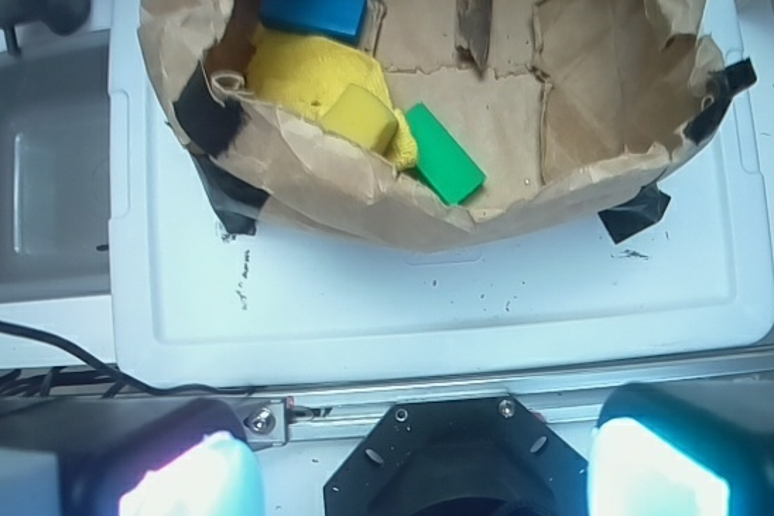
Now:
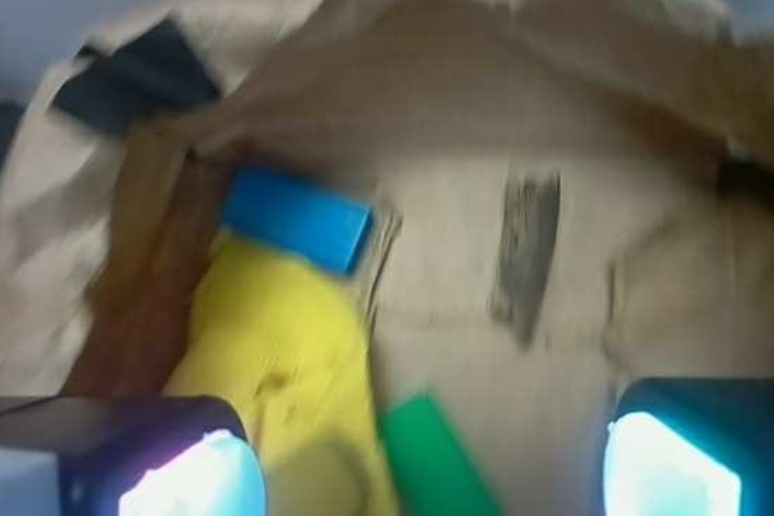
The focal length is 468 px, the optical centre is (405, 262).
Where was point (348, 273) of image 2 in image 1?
[356, 38]
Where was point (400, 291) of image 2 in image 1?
[392, 52]
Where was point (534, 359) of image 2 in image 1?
[488, 84]
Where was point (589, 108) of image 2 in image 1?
out of view
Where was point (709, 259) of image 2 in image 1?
[594, 6]
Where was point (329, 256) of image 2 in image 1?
[341, 29]
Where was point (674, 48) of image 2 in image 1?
out of view
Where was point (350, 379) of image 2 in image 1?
[372, 83]
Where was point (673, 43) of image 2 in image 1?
out of view
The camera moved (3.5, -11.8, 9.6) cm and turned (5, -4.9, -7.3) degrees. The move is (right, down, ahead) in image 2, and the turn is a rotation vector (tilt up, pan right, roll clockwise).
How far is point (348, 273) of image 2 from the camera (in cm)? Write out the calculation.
Same point in image 1: (356, 38)
Lens distortion: small
With the camera's turn undone = (356, 38) rotated by (-5, 4.9, 7.3) degrees = (422, 85)
Shift in y = 85 − 273 = -188 px
Pixels from centre = 85 − 262 = -177 px
Depth = (focal length × move down − pixels from centre × move ahead) / shift = (468 × (-11.8) − (-177) × 9.6) / (-188) = (-5522.4 − (-1699.2)) / (-188) = -3823.2 / (-188) = 20.3 cm
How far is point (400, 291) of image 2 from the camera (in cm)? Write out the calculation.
Same point in image 1: (392, 52)
Lens distortion: small
With the camera's turn undone = (392, 52) rotated by (-5, 4.9, 7.3) degrees = (455, 101)
Shift in y = 101 − 291 = -190 px
Pixels from centre = 101 − 262 = -161 px
Depth = (focal length × move down − pixels from centre × move ahead) / shift = (468 × (-11.8) − (-161) × 9.6) / (-190) = (-5522.4 − (-1545.6)) / (-190) = -3976.8 / (-190) = 20.9 cm
